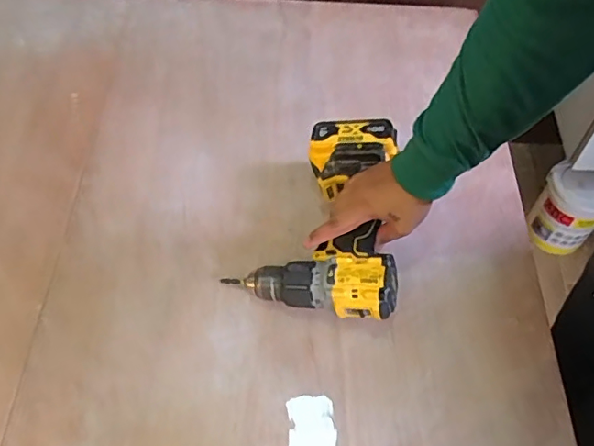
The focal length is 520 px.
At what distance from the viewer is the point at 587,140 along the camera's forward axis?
3.538 feet

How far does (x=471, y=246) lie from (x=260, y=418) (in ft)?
1.126

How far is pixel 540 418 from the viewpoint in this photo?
1.735 ft

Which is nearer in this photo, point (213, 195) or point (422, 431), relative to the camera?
point (422, 431)

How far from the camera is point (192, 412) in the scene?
55.4cm

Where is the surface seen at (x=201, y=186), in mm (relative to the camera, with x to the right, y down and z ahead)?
(-128, -46, 731)

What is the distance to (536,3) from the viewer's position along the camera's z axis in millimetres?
414

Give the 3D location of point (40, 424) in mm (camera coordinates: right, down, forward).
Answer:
(-266, 212, 548)

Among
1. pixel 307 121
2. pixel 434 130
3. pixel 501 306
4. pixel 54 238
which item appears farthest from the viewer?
pixel 307 121

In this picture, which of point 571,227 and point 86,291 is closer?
point 86,291

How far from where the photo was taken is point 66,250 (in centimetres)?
67.9

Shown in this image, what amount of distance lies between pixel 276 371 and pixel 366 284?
14.1 cm

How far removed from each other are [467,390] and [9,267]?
56.6cm

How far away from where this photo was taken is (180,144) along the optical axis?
78.0 cm

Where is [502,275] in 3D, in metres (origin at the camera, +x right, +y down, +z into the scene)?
(0.260, 0.067, 0.637)

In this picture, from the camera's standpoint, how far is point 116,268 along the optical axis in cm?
66.4

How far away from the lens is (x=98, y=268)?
0.665 m

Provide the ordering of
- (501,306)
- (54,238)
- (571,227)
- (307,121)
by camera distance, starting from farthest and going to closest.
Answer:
(571,227) > (307,121) > (54,238) > (501,306)

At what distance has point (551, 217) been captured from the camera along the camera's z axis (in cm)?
125.9

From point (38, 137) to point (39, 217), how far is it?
136mm

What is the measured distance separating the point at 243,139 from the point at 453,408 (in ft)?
1.547

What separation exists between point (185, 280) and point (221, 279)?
4.5 cm

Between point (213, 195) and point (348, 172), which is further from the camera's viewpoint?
point (213, 195)
